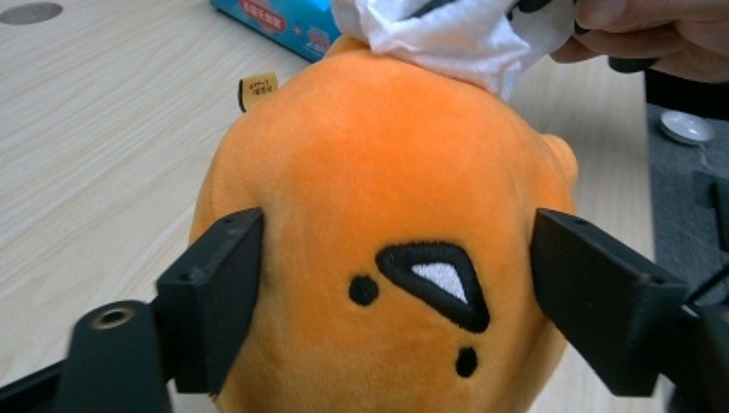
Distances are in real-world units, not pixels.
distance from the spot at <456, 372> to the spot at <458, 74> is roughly 80 mm
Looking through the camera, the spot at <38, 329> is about 153 mm away.
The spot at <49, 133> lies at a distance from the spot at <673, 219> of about 1387 mm.
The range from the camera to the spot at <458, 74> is 109 mm.
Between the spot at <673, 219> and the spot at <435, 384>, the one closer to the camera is the spot at <435, 384>.
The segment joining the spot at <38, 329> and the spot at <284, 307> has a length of 141 mm.
